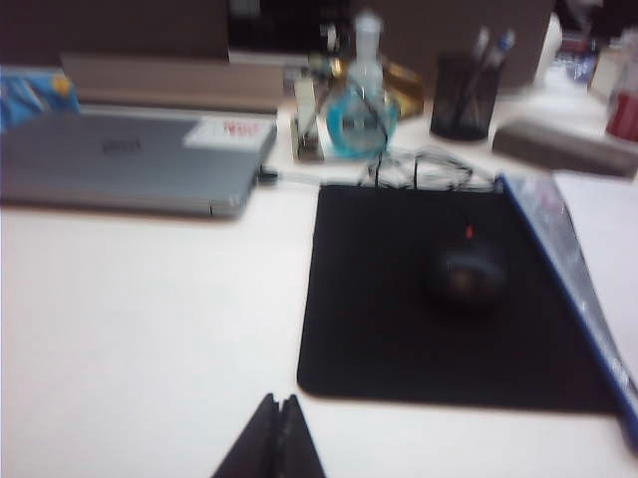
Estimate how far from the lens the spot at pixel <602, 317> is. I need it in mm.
317 millimeters

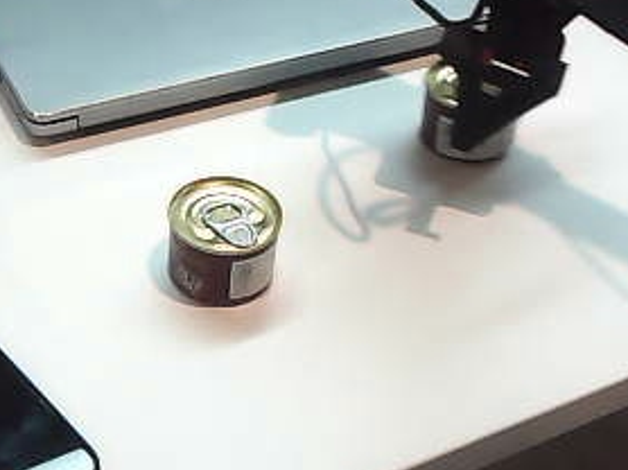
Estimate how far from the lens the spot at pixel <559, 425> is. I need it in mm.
478 millimeters

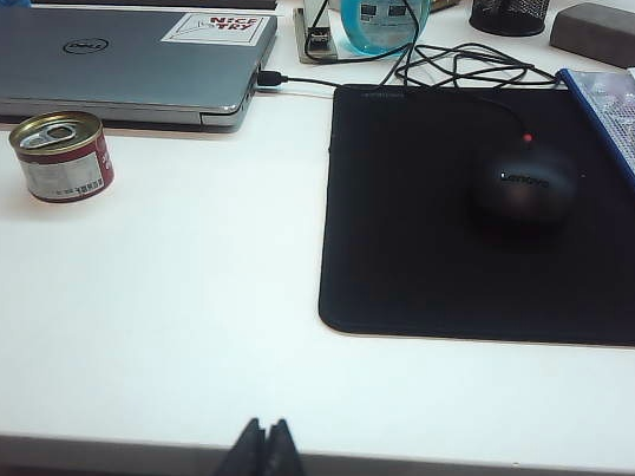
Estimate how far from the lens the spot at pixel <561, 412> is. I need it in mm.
228 millimeters

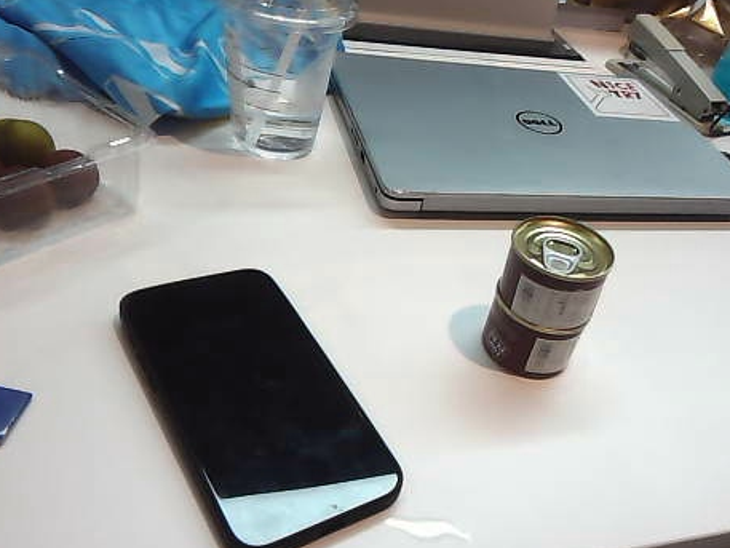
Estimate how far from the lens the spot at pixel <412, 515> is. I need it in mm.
314 millimeters

